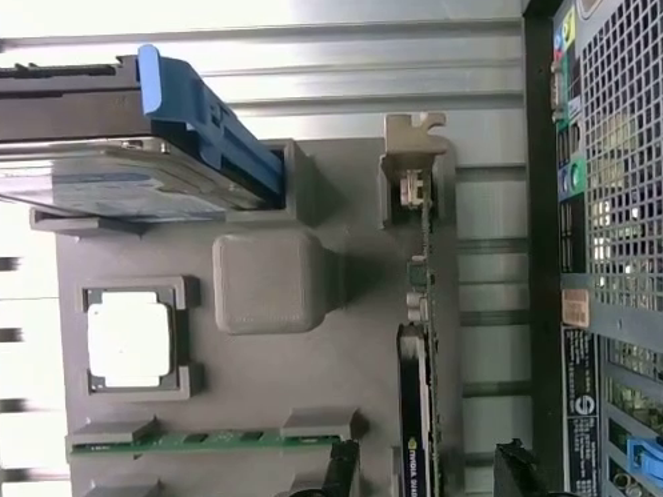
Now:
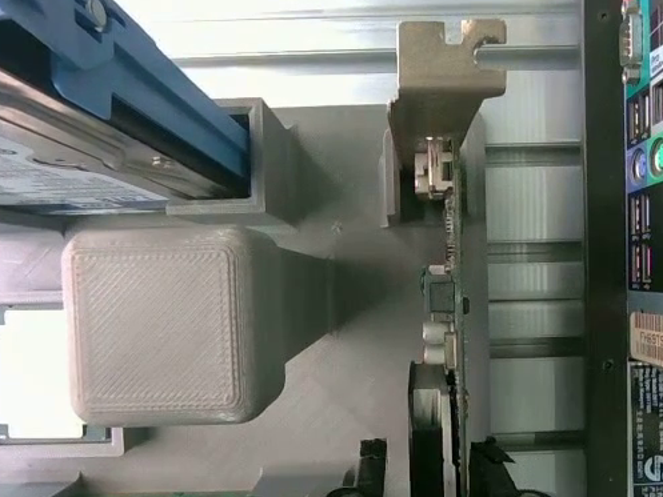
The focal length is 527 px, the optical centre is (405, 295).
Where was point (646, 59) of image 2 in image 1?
[566, 106]
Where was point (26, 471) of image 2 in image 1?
[116, 412]
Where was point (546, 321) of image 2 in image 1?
[503, 298]
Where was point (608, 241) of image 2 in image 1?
[546, 237]
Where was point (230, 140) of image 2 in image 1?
[272, 169]
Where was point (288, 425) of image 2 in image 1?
[310, 377]
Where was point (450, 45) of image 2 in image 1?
[414, 127]
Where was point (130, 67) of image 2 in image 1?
[229, 137]
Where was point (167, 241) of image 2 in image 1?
[268, 238]
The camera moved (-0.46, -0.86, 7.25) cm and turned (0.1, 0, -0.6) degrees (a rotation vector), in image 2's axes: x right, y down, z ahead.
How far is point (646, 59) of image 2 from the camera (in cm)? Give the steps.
In image 1: (566, 106)
Lens distortion: small
With the camera's turn undone = (566, 106) rotated by (-0.1, 0, 0.6) degrees = (568, 109)
Parallax in x = 568 − 646 = -78 px
Pixels from centre = 568 − 405 = 163 px
Depth = (focal length × move right − pixels from centre × move ahead) / parallax = (527 × (-0.46) − 163 × 7.25) / (-78) = (-242.42 − 1181.75) / (-78) = -1424.17 / (-78) = 18.3 cm
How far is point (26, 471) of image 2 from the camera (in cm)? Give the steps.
In image 1: (116, 412)
Lens distortion: too large to triangulate
Estimated depth ≈ 21.2 cm
